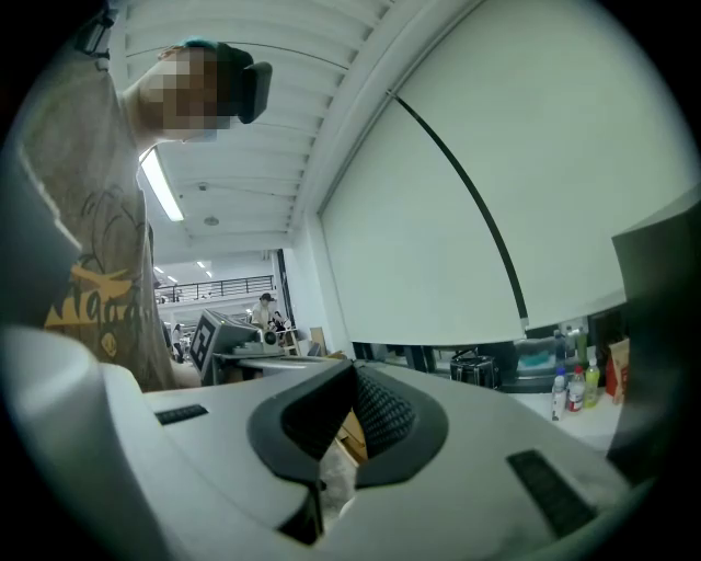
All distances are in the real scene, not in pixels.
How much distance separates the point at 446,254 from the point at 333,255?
55.74 inches

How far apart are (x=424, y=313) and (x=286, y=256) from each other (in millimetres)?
3640

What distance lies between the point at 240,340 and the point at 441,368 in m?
1.439

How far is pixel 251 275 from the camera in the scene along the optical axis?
4619 millimetres

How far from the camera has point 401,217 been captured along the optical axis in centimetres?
104.5

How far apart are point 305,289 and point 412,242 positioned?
2036 mm

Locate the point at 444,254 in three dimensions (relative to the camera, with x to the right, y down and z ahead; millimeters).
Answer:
(499, -128, 826)

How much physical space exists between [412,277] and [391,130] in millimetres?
1091

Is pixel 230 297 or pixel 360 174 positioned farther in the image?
pixel 230 297

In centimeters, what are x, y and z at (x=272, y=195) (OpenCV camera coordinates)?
(-113.9, -118.2, 208.6)

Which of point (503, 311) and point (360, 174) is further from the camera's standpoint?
point (360, 174)

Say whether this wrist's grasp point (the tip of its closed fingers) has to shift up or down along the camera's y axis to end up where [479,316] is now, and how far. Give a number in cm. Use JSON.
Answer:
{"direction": "down", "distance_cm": 13.2}

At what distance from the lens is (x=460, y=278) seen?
759 mm

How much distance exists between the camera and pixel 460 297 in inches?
30.17

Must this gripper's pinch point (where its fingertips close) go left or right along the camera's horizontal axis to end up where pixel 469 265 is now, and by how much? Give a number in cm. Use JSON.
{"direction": "right", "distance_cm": 58.1}

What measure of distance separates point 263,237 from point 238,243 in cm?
48.5

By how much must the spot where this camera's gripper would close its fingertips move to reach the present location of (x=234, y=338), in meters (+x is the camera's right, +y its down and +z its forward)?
(-0.127, 0.015, 0.054)

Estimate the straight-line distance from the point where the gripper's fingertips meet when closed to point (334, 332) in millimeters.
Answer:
1902

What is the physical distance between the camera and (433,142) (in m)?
0.736

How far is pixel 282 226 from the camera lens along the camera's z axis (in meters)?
2.859

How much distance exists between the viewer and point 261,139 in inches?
50.21

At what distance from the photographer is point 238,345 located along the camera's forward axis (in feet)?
0.542

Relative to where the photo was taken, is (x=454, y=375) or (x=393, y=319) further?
(x=393, y=319)

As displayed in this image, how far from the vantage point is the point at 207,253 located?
2412mm

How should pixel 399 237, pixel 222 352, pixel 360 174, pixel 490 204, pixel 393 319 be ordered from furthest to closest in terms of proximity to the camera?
pixel 360 174, pixel 393 319, pixel 399 237, pixel 490 204, pixel 222 352

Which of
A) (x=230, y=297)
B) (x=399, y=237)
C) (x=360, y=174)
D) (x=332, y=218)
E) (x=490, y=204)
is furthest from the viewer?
(x=230, y=297)

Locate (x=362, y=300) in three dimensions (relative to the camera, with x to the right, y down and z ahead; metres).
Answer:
(0.095, 0.216, 1.580)
